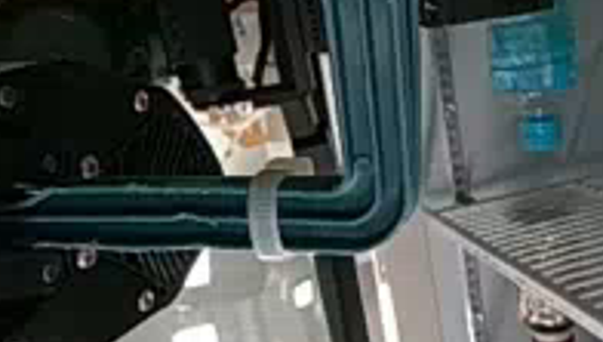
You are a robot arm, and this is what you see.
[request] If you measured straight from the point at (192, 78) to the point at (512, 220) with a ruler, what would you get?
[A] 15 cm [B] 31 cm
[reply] B
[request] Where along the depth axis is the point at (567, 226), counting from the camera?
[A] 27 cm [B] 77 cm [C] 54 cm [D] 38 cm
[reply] C
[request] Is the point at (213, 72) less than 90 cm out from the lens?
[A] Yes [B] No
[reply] A
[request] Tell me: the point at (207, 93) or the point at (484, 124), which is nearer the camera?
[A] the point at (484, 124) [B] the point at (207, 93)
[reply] B
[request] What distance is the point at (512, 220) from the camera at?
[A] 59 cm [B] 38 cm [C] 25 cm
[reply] A
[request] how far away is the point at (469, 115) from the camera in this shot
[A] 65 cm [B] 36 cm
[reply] A
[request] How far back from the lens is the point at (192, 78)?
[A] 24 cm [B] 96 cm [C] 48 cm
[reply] C
